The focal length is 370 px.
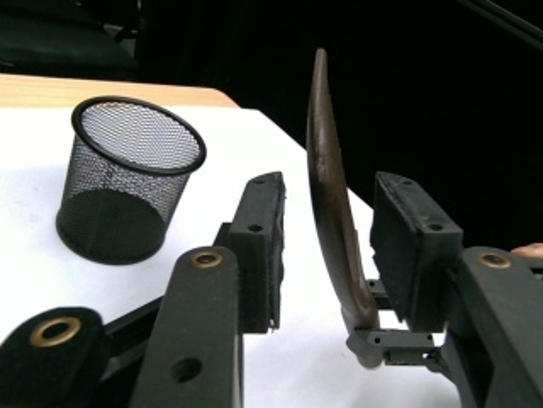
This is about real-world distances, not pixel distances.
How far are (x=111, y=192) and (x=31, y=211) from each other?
0.091 m

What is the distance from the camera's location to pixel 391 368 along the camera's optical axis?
341 millimetres

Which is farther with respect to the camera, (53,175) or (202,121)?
(202,121)

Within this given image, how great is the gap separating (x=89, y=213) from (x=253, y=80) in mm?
1309

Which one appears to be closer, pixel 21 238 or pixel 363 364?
pixel 363 364

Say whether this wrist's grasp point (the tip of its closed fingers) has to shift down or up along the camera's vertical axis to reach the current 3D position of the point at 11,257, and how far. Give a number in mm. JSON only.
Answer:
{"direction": "down", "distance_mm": 30}

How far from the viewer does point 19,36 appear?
0.907 meters

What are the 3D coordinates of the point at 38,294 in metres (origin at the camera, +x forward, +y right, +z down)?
(0.253, -0.152, 0.059)

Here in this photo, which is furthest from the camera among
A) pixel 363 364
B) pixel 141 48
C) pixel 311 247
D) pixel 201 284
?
pixel 141 48

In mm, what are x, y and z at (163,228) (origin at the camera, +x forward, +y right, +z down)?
(306, -86, 20)

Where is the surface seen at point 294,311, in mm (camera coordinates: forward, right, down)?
(342, 22, 100)

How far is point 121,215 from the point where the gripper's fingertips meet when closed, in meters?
0.200

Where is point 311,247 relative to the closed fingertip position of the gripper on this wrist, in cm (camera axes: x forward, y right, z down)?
(31.8, 2.7, 4.4)

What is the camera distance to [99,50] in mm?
1044

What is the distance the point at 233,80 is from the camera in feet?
4.991

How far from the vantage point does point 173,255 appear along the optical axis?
32.9 centimetres

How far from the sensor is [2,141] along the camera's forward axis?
33.9 cm

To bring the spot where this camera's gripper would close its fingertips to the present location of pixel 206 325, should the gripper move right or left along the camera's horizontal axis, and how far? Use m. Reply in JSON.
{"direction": "left", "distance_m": 0.031}

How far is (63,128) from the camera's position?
39.1 centimetres

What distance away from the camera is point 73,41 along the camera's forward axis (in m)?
1.011

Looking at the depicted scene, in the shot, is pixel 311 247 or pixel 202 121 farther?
pixel 202 121

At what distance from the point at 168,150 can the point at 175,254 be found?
0.296 ft

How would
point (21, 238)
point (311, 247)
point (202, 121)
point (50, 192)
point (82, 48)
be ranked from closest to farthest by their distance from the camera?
1. point (21, 238)
2. point (50, 192)
3. point (311, 247)
4. point (202, 121)
5. point (82, 48)

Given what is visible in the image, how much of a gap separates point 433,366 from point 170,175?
0.194m

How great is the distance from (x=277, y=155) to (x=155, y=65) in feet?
3.529

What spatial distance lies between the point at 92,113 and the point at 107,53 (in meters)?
0.927

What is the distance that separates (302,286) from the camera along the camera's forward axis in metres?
0.373
